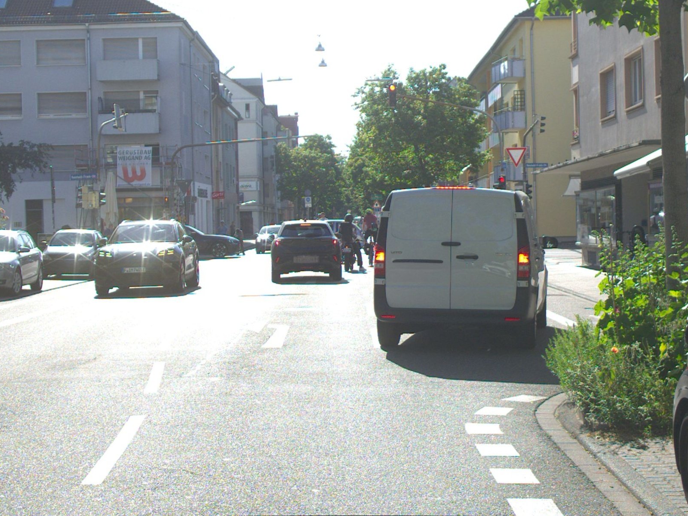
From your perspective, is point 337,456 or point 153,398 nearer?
point 337,456

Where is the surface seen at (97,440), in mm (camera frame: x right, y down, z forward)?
(-1794, 1321, 10741)

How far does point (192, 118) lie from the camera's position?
78.9 meters

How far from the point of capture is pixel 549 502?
27.3 feet

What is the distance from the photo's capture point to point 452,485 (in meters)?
8.72

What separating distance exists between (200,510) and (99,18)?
73.5 meters

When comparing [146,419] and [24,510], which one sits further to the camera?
[146,419]

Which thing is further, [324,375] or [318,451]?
[324,375]

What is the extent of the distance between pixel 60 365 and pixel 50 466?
285 inches

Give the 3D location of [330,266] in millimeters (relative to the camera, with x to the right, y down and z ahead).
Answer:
(-352, 222, 36700)

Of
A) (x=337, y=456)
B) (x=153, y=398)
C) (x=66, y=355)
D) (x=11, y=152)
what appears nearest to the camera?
(x=337, y=456)

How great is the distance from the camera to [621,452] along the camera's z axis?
997 centimetres

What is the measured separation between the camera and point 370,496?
8.38 metres

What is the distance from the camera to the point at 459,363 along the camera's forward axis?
1601 cm

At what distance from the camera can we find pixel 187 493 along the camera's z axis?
854 cm

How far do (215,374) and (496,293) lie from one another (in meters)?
3.39

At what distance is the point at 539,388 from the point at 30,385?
4988 mm

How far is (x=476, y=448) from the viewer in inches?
402

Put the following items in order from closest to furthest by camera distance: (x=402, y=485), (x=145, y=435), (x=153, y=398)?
1. (x=402, y=485)
2. (x=145, y=435)
3. (x=153, y=398)

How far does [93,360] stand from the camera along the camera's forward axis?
17.0 meters

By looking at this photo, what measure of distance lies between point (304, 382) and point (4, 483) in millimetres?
5614

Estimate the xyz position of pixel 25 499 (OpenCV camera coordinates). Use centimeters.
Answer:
(-179, 135, 830)

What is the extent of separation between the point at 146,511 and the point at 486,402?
17.3 feet
